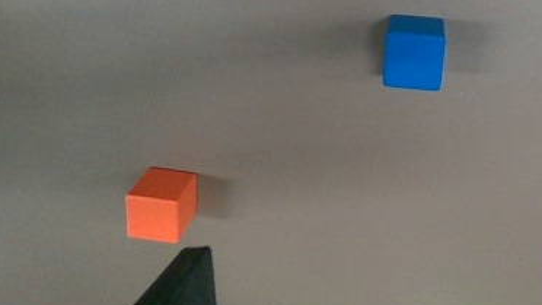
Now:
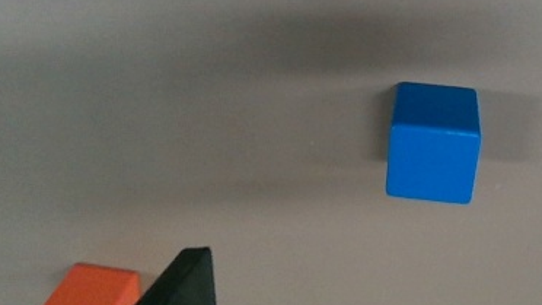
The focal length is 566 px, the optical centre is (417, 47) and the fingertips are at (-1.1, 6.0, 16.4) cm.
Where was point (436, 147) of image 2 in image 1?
[416, 46]
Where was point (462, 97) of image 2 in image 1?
[433, 21]
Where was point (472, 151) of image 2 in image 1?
[440, 49]
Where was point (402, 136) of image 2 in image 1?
[394, 39]
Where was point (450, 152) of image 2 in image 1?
[426, 50]
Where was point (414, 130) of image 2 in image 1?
[401, 36]
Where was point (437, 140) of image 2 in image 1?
[417, 42]
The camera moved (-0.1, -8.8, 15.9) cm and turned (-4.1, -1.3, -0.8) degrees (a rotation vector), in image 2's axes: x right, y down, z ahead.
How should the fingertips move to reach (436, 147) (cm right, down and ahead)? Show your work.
In image 1: (416, 46)
Lens distortion: small
Corrected for the turn = (416, 46) rotated by (4.1, 1.3, 0.8) degrees = (429, 5)
Disparity in y = 5 - 147 = -142 px
Pixels from centre = 5 - 47 = -42 px
Depth = (focal length · move down - pixels from centre · move ahead) / disparity = (566 · (-8.8) - (-42) · 15.9) / (-142) = (-4980.8 - (-667.8)) / (-142) = -4313 / (-142) = 30.4 cm
Right of the camera = (x - centre x) · depth / focal length = (436 - 417) · 30.4 / 566 = 1.0 cm
Down from the camera = (y - centre y) · depth / focal length = (147 - 47) · 30.4 / 566 = 5.4 cm
From the fingertips = (right, down, depth) - fingertips = (1.0, 5.4, 30.4) - (-1.1, 6.0, 16.4) = (2.1, -0.6, 14.0) cm
If I closed now, would that point be between the fingertips? no
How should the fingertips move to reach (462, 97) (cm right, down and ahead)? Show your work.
In image 1: (433, 21)
Lens distortion: small
Corrected for the turn = (433, 21) rotated by (4.1, 1.3, 0.8) degrees = (447, -20)
Disparity in y = -20 - 97 = -117 px
Pixels from centre = -20 - 47 = -67 px
Depth = (focal length · move down - pixels from centre · move ahead) / disparity = (566 · (-8.8) - (-67) · 15.9) / (-117) = (-4980.8 - (-1065.3)) / (-117) = -3915.5 / (-117) = 33.5 cm
Right of the camera = (x - centre x) · depth / focal length = (462 - 417) · 33.5 / 566 = 2.7 cm
Down from the camera = (y - centre y) · depth / focal length = (97 - 47) · 33.5 / 566 = 3.0 cm
From the fingertips = (right, down, depth) - fingertips = (2.7, 3.0, 33.5) - (-1.1, 6.0, 16.4) = (3.8, -3.0, 17.1) cm
If I closed now, would that point be between the fingertips? no
